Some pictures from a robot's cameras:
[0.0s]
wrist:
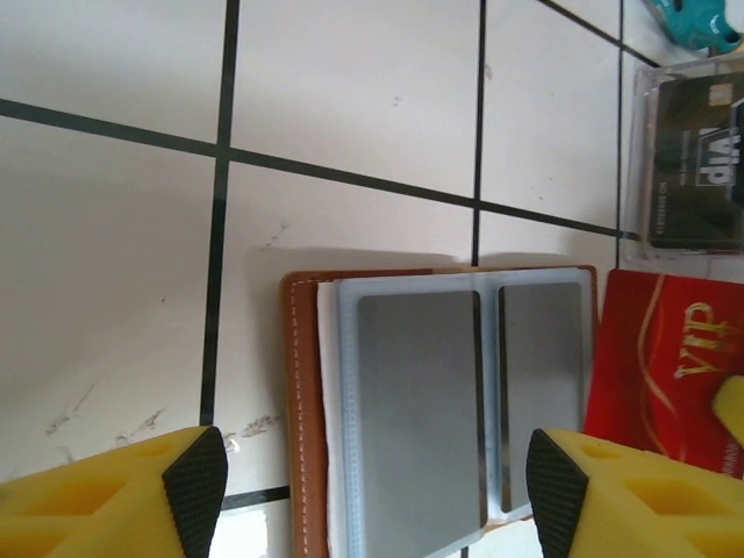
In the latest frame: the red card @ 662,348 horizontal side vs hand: right
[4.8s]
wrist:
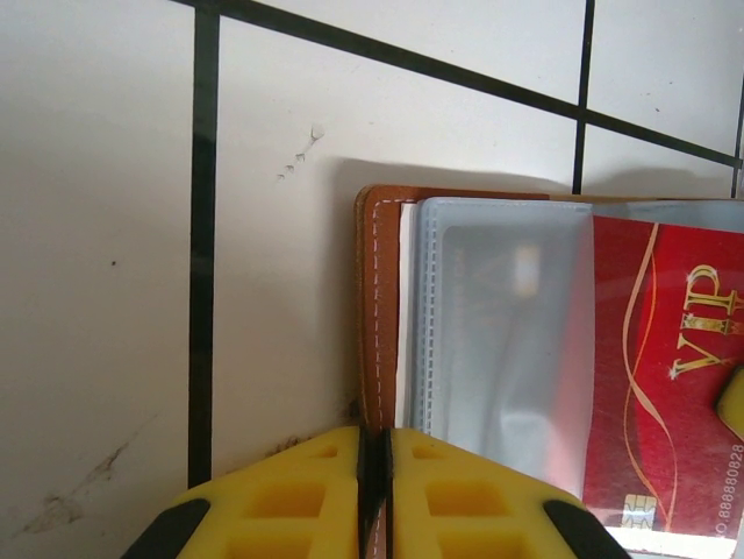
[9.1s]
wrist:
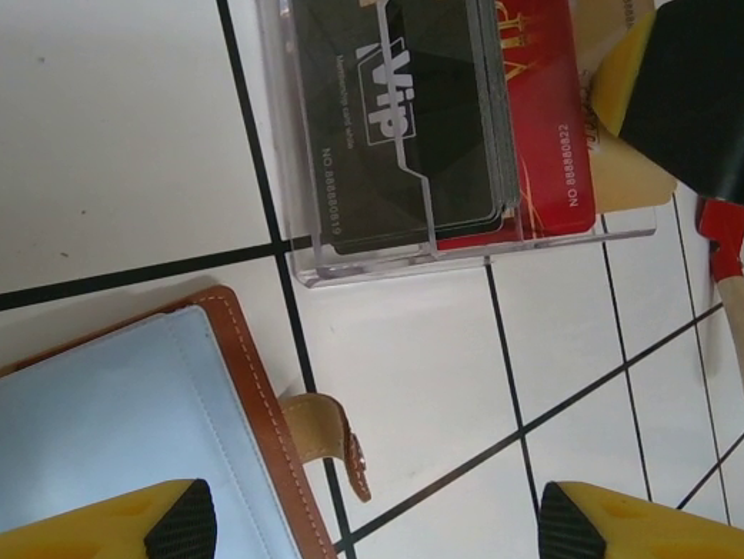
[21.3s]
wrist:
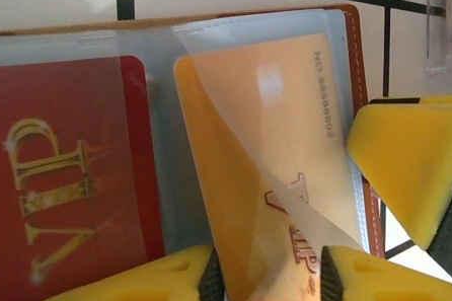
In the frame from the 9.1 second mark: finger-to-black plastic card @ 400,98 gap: 5 inches
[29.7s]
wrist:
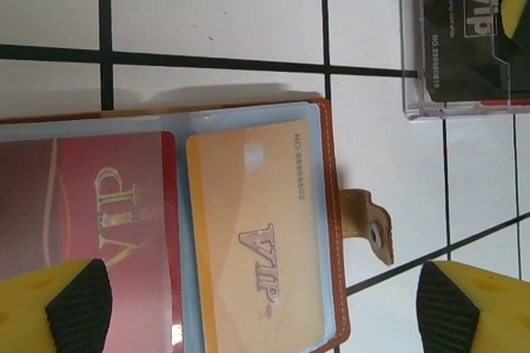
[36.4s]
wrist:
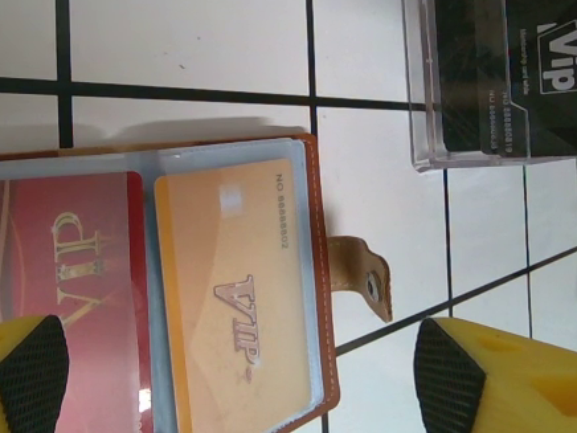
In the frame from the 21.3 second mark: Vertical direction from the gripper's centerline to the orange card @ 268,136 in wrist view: up
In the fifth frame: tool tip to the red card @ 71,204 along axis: 1 inch
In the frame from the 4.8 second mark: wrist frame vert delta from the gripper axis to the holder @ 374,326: 1 inch up
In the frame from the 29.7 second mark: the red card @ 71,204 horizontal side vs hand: left
